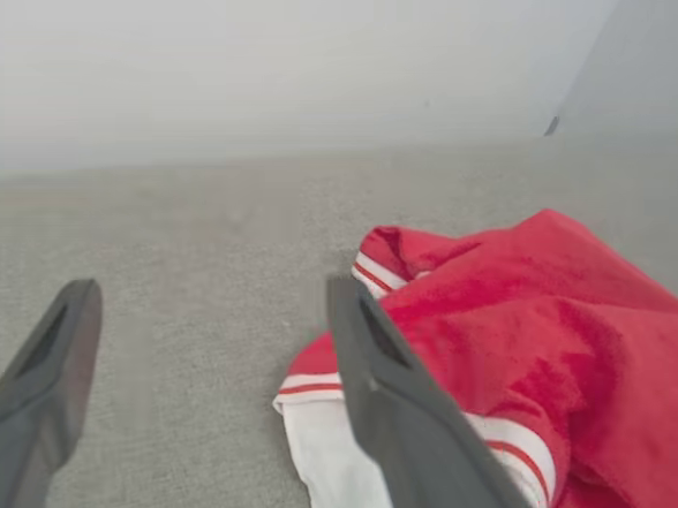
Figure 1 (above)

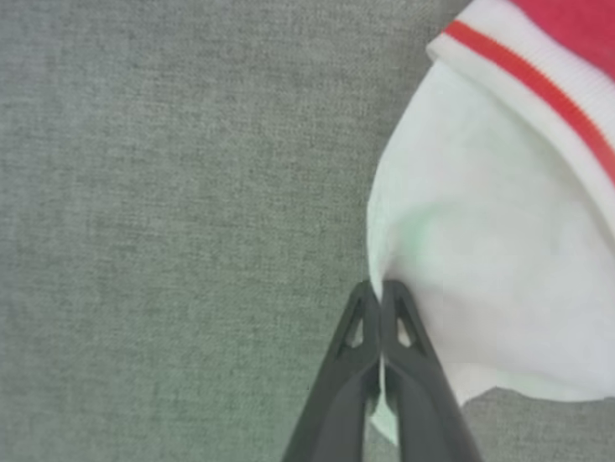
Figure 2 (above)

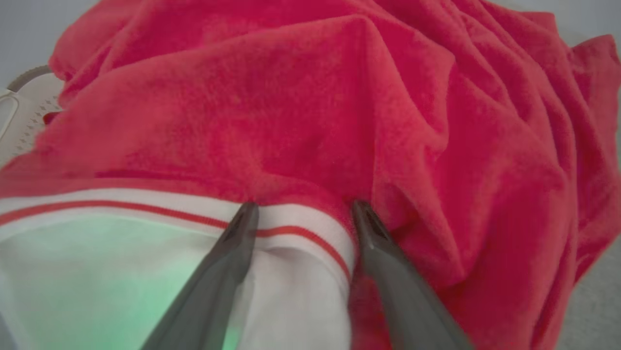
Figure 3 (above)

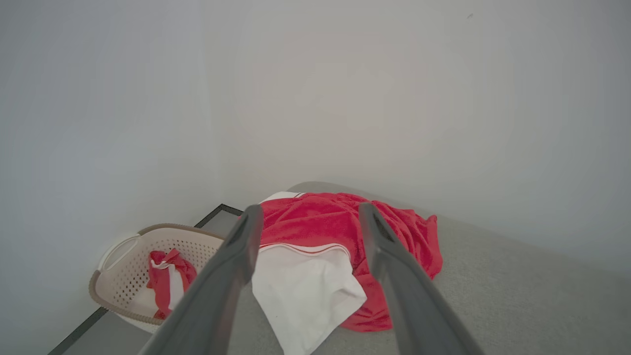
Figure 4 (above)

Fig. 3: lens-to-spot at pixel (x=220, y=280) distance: 70 mm.
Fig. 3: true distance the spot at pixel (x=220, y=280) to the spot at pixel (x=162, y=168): 59 mm.
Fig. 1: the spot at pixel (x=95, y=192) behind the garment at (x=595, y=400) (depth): 132 mm.
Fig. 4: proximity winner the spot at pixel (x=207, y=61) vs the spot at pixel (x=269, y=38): The spot at pixel (x=269, y=38).
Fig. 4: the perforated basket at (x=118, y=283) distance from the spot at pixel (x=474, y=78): 900 mm.
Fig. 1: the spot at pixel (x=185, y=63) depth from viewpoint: 510 mm.
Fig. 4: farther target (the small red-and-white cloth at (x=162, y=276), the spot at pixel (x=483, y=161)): The small red-and-white cloth at (x=162, y=276).
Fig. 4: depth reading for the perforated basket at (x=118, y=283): 569 mm.
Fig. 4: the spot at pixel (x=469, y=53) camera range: 432 mm.
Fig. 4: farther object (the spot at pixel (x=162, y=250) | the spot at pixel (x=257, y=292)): The spot at pixel (x=162, y=250).
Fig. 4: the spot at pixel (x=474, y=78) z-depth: 446 mm.
